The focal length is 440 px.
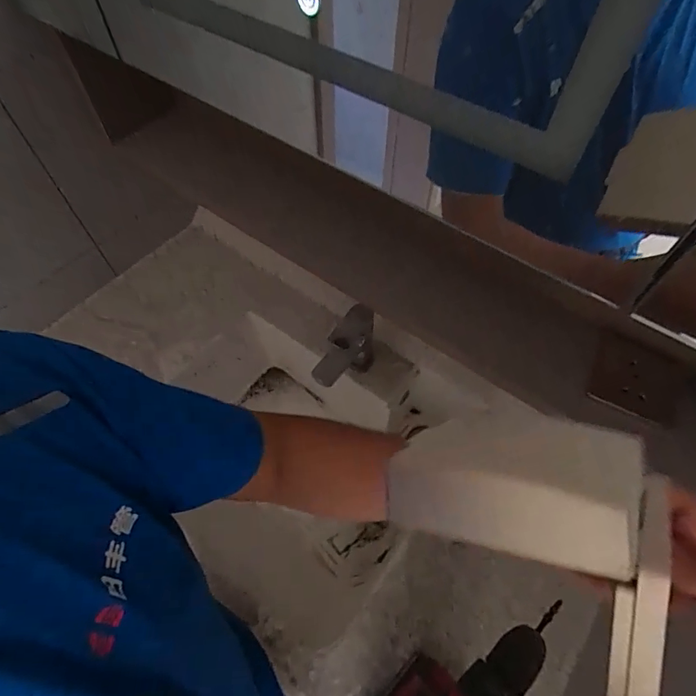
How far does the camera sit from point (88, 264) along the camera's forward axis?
83.7 cm

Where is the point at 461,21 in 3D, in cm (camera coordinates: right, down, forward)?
(13.6, -39.3, 52.5)

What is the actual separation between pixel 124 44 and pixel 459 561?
752mm

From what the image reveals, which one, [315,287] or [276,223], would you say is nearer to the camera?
[276,223]

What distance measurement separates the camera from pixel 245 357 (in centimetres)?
89.3

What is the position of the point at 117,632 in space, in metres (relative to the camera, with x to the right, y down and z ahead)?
(-0.120, 0.149, 0.228)

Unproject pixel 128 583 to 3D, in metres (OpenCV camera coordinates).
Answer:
(-0.124, 0.133, 0.246)

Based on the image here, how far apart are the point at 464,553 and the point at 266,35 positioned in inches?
25.87

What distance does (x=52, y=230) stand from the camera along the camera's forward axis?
2.586 ft

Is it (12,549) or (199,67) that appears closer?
(12,549)

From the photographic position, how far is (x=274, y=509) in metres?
0.807

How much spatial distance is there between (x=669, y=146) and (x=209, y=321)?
0.736 metres

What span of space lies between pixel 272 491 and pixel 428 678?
30.7cm

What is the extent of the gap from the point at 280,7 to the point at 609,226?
0.332 meters

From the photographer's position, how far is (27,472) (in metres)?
0.214

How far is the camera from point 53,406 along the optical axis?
23.6cm

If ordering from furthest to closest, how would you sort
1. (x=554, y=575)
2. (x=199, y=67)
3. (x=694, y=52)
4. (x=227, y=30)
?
(x=554, y=575)
(x=694, y=52)
(x=199, y=67)
(x=227, y=30)

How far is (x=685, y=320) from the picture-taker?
1.245 ft

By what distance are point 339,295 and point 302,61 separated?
52.0cm

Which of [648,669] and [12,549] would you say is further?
[12,549]

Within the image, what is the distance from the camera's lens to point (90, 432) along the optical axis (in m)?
0.249

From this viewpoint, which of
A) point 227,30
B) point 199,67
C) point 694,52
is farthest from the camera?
point 694,52

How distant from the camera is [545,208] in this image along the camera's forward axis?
550mm
